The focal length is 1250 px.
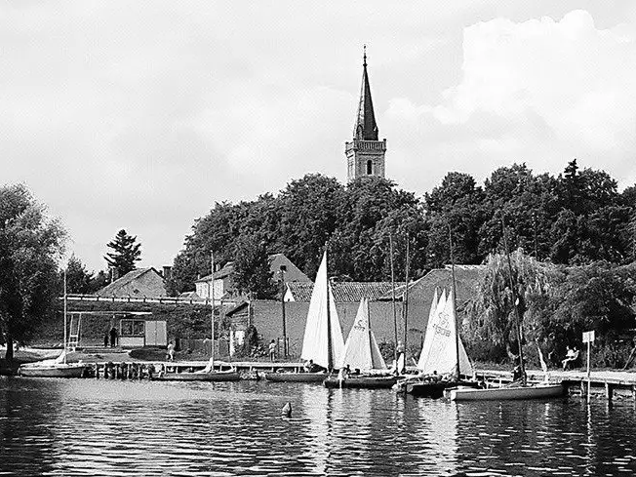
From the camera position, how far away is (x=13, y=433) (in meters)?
45.8

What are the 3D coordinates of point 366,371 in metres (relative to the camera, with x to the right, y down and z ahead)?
(2.98, 8.19, 77.08)

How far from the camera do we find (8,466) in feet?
118

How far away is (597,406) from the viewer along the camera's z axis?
56680 mm

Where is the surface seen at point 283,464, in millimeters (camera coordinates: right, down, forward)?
(-1017, 6643, 36652)

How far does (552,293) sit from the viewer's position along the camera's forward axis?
7963 centimetres

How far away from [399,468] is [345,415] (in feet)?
61.2

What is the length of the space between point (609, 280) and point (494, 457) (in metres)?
39.0

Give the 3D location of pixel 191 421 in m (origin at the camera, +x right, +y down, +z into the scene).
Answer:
(-5.13, 7.44, 50.67)

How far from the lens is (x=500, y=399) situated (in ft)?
196

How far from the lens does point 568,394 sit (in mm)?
61209

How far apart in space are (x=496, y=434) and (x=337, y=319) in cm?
3481

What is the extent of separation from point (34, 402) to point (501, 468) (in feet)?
106

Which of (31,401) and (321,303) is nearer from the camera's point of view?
(31,401)

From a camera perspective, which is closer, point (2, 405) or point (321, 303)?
point (2, 405)

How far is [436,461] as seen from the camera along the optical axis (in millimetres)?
37422

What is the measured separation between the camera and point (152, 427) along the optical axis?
1883 inches

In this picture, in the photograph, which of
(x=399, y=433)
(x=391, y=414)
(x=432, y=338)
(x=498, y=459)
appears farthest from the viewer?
(x=432, y=338)

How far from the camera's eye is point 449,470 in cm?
3542

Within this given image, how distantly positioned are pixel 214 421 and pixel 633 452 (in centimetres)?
1801

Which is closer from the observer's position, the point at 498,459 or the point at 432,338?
the point at 498,459

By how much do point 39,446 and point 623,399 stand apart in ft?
98.0

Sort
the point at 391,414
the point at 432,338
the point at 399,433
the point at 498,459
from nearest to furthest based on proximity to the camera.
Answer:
1. the point at 498,459
2. the point at 399,433
3. the point at 391,414
4. the point at 432,338
